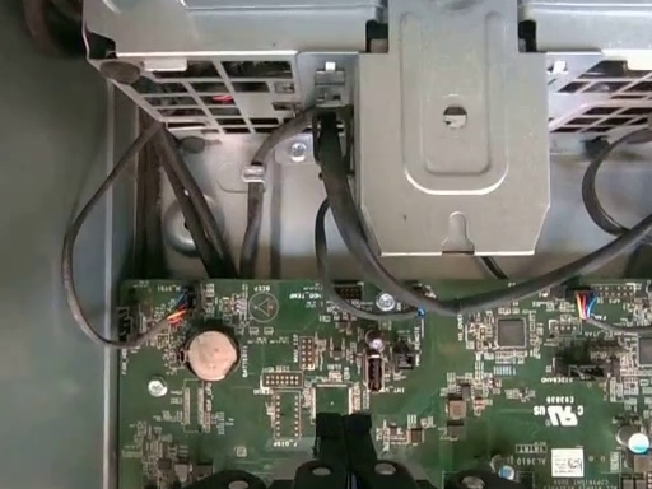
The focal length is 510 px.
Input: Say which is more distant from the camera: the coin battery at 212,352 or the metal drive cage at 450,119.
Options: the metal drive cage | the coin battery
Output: the coin battery
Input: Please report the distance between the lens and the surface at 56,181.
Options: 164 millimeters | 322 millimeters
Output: 164 millimeters
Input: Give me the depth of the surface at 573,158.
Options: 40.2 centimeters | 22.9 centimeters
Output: 22.9 centimeters
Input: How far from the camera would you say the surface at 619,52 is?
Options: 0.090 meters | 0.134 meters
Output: 0.134 meters
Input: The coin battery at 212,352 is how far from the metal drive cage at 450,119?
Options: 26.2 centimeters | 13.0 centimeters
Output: 13.0 centimeters
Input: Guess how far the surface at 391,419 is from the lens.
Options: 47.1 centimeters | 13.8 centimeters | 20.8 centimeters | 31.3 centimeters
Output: 20.8 centimeters
